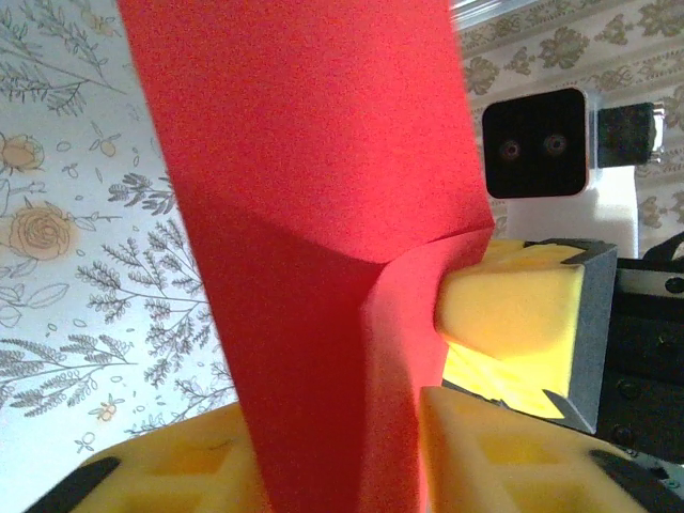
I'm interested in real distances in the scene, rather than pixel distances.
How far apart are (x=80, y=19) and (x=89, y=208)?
11.2 centimetres

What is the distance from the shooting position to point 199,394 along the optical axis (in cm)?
27.5

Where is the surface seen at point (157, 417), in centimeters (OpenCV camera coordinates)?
(-11.1, 9.5, 24.5)

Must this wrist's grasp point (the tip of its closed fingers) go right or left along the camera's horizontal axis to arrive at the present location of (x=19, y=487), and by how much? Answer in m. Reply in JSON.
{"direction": "left", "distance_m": 0.144}

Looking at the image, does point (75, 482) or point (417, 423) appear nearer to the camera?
point (75, 482)

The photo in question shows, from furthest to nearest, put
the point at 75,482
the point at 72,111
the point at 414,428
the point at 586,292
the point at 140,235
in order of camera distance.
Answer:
1. the point at 140,235
2. the point at 72,111
3. the point at 586,292
4. the point at 414,428
5. the point at 75,482

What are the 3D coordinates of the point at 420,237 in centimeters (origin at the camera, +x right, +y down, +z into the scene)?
(1.7, -0.5, 9.7)

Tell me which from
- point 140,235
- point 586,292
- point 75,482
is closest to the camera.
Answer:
point 75,482

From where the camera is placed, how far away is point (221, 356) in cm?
30.0

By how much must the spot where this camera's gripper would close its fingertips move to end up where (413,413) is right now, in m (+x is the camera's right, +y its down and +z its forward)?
(0.013, -0.001, -0.004)

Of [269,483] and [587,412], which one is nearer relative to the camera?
[269,483]

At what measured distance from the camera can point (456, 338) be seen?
105mm

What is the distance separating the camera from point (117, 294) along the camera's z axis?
0.234m

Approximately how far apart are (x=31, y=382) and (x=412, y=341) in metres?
0.190

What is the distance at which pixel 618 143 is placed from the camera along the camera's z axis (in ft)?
0.504

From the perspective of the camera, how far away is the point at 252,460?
0.208 ft

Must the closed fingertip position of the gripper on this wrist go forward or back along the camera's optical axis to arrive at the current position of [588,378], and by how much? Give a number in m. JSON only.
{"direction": "forward", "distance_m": 0.024}

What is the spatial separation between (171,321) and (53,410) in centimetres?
8.0

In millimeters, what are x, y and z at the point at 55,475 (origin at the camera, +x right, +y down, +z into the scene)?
(-136, 102, 193)

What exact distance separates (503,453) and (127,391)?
0.222 m

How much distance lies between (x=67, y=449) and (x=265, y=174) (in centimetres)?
20.9

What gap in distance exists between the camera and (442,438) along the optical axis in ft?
0.226

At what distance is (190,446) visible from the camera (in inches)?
2.79

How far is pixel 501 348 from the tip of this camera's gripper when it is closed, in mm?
40

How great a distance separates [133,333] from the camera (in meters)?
0.239

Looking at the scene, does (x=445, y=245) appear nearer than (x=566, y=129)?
Yes
